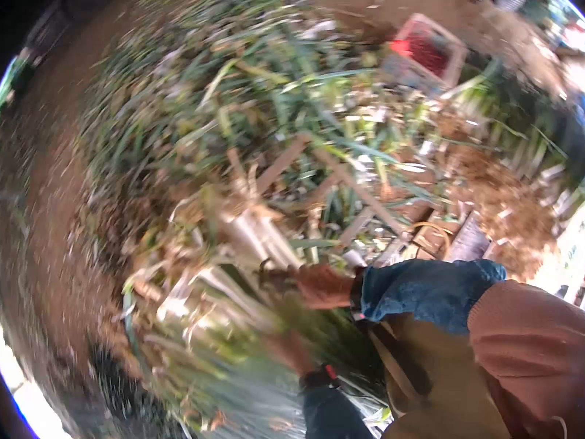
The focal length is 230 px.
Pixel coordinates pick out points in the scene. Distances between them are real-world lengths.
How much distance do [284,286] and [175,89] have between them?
102.3cm

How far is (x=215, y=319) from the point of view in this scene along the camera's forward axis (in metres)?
0.565

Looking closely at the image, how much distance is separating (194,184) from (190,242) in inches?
12.43

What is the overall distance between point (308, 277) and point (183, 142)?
79.1 centimetres

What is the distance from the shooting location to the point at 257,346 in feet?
1.778

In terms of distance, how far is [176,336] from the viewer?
551 millimetres

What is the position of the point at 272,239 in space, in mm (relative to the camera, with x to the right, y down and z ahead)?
(-56, 57, 638)

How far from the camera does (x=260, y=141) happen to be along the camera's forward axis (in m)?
0.950

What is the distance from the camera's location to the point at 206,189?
0.645 metres

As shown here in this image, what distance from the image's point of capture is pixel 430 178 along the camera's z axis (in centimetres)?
102.8

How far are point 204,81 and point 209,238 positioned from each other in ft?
2.580

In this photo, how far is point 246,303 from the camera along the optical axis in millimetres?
561

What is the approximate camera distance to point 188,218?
0.581 meters

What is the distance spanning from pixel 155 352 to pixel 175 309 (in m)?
0.231

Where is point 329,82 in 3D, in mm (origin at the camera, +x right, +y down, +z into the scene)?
(158, -643, 907)

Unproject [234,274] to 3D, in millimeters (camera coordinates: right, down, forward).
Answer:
(-161, 149, 594)

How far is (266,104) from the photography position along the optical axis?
2.984ft

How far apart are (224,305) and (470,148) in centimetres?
132.4
